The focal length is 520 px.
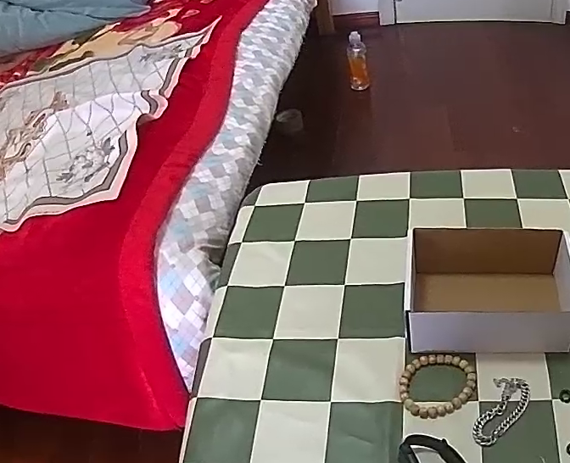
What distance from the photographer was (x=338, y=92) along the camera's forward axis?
196.8 cm

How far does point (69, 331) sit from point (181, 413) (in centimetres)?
21.6

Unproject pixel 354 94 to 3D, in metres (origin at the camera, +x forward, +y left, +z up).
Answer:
(1.929, -0.243, 0.525)

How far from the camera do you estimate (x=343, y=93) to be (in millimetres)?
1951

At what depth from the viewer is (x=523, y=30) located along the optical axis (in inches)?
87.67

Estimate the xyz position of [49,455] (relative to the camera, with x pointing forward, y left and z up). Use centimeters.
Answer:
(104.5, 57.5, -47.9)

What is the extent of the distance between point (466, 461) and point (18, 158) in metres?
1.091

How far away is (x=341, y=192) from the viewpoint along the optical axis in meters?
0.759

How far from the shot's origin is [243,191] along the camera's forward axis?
89.3cm

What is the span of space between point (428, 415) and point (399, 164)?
116.0cm

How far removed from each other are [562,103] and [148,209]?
1569 mm

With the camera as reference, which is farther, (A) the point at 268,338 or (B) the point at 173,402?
(B) the point at 173,402

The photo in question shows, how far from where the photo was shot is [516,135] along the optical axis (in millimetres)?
1558

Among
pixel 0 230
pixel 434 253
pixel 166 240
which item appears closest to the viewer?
pixel 434 253

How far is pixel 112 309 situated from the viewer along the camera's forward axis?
0.691 m

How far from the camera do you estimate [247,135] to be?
97.4 centimetres

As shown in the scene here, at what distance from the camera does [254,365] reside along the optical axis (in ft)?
1.851

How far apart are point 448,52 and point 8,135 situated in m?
1.750

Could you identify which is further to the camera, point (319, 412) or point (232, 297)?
point (232, 297)

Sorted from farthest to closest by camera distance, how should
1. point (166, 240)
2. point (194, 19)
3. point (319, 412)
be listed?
point (194, 19)
point (166, 240)
point (319, 412)

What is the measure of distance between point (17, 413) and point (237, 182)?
847 millimetres

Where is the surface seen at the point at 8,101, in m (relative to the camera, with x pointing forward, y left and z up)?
(1.451, 0.887, 0.435)

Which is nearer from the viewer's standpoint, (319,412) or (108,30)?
(319,412)
